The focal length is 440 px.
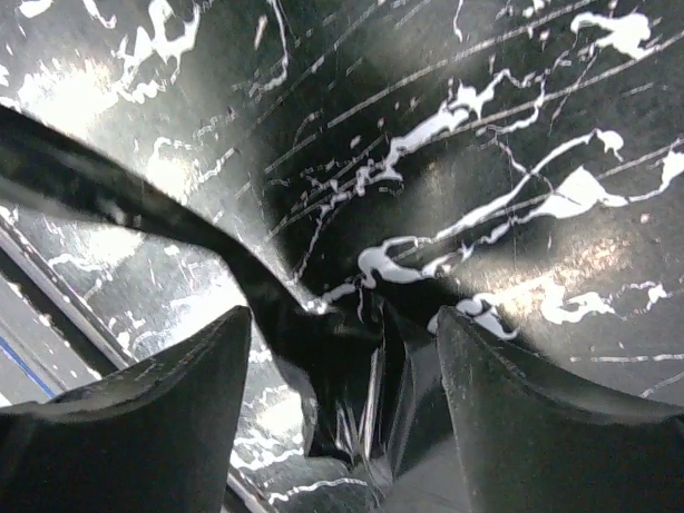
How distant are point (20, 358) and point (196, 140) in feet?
0.812

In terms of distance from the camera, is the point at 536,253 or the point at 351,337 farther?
the point at 351,337

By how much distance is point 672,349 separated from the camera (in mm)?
153

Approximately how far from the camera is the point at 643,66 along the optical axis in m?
0.123

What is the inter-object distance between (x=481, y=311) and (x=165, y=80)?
160mm

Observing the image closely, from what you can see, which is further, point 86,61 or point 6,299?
point 6,299

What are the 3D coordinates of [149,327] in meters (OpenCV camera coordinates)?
(-0.112, 0.041, 0.254)

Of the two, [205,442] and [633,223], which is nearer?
[205,442]

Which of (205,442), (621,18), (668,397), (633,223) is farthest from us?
(668,397)

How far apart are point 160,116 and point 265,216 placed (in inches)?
2.45

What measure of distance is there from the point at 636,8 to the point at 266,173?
0.134 meters

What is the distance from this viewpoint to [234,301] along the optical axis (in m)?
0.221

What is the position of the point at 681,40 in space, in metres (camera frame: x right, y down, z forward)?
(0.094, -0.060, 0.118)

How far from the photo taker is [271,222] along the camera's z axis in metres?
0.192

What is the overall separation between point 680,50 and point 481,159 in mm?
60

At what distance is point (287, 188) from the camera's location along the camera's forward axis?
182mm

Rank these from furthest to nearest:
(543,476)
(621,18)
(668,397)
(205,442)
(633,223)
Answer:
(668,397) > (633,223) > (621,18) > (205,442) > (543,476)

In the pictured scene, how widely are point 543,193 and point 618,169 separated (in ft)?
0.076

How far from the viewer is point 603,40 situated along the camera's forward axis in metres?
0.124

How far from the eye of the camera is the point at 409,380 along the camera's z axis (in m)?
0.158

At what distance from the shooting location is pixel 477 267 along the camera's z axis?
16.7 cm

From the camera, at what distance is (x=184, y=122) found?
187mm

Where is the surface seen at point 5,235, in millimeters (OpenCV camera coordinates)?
(-206, -13, 268)
